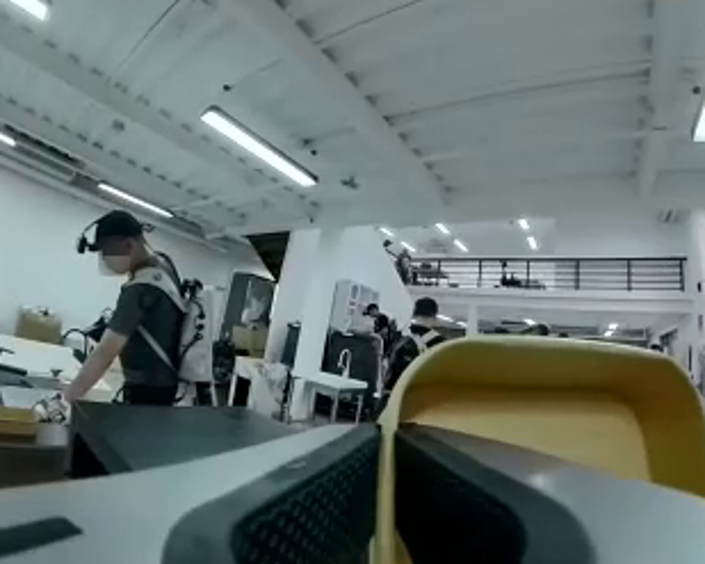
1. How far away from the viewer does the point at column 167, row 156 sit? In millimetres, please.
It's about 3865 mm away.
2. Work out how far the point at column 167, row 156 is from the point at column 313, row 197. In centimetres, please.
~189.9 cm
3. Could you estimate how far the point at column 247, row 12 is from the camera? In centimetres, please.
150.9 cm or so.
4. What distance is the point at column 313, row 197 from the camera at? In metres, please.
Around 4.414 m.
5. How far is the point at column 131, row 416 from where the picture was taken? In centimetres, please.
About 47.5 cm from the camera.
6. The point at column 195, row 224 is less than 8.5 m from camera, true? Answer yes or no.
yes
